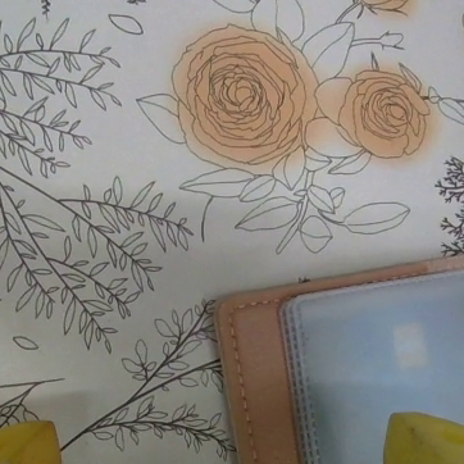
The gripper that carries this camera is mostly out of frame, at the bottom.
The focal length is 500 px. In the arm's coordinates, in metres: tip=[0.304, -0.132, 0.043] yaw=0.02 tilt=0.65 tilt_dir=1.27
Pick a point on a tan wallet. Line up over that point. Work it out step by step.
Tan wallet: at (250, 332)
Spot straight below the gripper: (195, 419)
Gap right in the picture ≈ 0.014 m
Gap up in the picture ≈ 0.021 m
Picture right, in the arm's axes = (cos(yaw), sin(yaw)) = (cos(0.02), sin(0.02)) = (1.000, 0.020)
Picture up, in the arm's axes = (-sin(yaw), cos(yaw)) = (-0.020, 1.000)
Move = gap right · picture right + gap up · picture up = 0.014 · (1.000, 0.020) + 0.021 · (-0.020, 1.000) = (0.014, 0.021) m
New position = tip + move = (0.304, -0.132) + (0.014, 0.021) = (0.318, -0.111) m
Distance to move = √(0.014² + 0.021²) = 0.025 m
Lined up before the move (within 0.02 m)? 0.025 ≥ 0.02, so no
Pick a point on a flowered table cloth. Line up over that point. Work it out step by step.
Flowered table cloth: at (62, 149)
Spot straight below the gripper: (195, 419)
Gap right in the picture ≈ -0.033 m
Gap up in the picture ≈ 0.067 m
Picture right, in the arm's axes = (cos(yaw), sin(yaw)) = (cos(0.02), sin(0.02)) = (1.000, 0.020)
Picture up, in the arm's axes = (-sin(yaw), cos(yaw)) = (-0.020, 1.000)
Move = gap right · picture right + gap up · picture up = -0.033 · (1.000, 0.020) + 0.067 · (-0.020, 1.000) = (-0.034, 0.066) m
New position = tip + move = (0.304, -0.132) + (-0.034, 0.066) = (0.270, -0.066) m
Distance to move = √((-0.034)² + 0.066²) = 0.074 m
Lined up before the move (within 0.02 m)? 0.074 ≥ 0.02, so no
